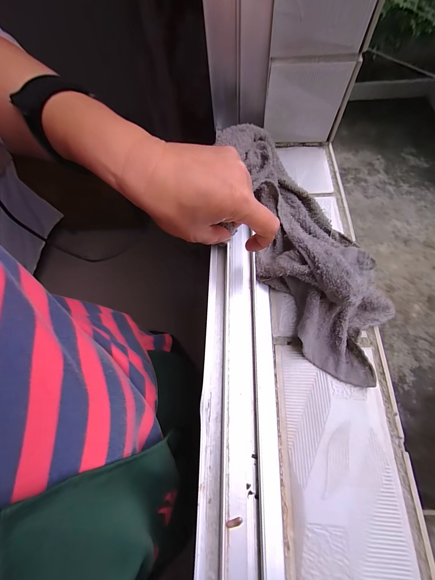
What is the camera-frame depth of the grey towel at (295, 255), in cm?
27.8
